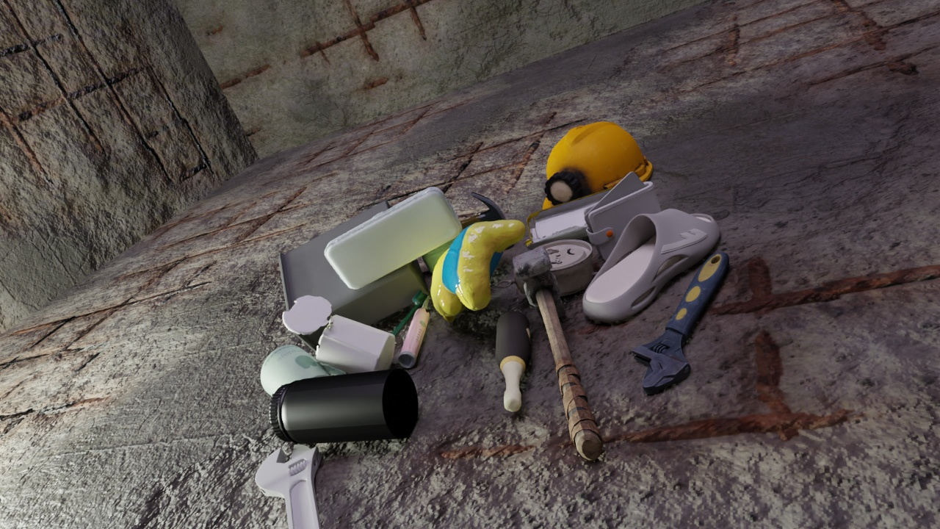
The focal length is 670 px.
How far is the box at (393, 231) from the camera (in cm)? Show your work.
Edge pixels: (334, 269), (452, 207)
Actual size parallel to the image plane ≈ 21.5 cm
Apparent size = √((452 − 334)² + (269 − 207)²) = 133 px
Distance = focal length × actual size ÷ apparent size = 670 × 21.5 ÷ 133 = 108.3 cm
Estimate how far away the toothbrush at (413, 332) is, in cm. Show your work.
Edge pixels: (427, 296), (404, 368)
Actual size parallel to the image plane ≈ 12.2 cm
Apparent size = √((427 − 404)² + (368 − 296)²) = 76 px
Distance = focal length × actual size ÷ apparent size = 670 × 12.2 ÷ 76 = 107.6 cm
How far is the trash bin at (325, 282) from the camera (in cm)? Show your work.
Edge pixels: (280, 263), (389, 206)
Actual size parallel to the image plane ≈ 21.5 cm
Apparent size = √((389 − 280)² + (263 − 206)²) = 123 px
Distance = focal length × actual size ÷ apparent size = 670 × 21.5 ÷ 123 = 117.1 cm
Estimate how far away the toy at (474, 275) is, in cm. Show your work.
Edge pixels: (503, 219), (449, 321)
Actual size parallel to the image plane ≈ 16.9 cm
Apparent size = √((503 − 449)² + (321 − 219)²) = 115 px
Distance = focal length × actual size ÷ apparent size = 670 × 16.9 ÷ 115 = 98.5 cm
